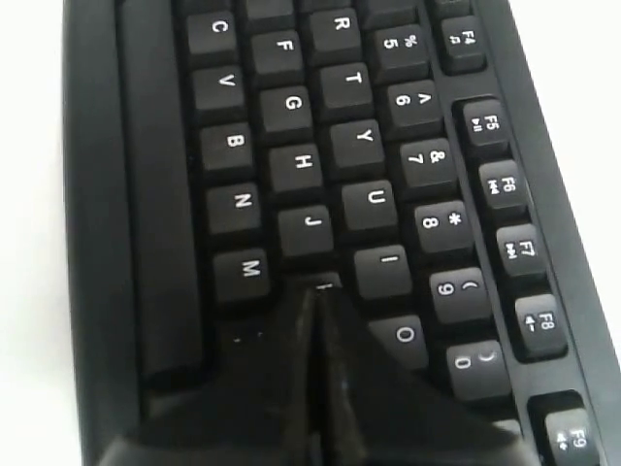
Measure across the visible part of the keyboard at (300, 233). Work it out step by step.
Actual size: about 14.5 cm
Edges: (68, 233), (576, 233)
Size in the image = 576 - 68 = 508 px
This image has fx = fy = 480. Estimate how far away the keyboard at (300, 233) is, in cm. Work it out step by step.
Distance from the camera = focal length * actual size / size in the image = 480 * 14.5 / 508 = 13.7 cm
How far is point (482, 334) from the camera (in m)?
0.13
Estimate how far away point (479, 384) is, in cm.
12.4
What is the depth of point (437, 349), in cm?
12.7
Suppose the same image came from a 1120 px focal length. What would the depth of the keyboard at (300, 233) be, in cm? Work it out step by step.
Distance from the camera = focal length * actual size / size in the image = 1120 * 14.5 / 508 = 32.0 cm
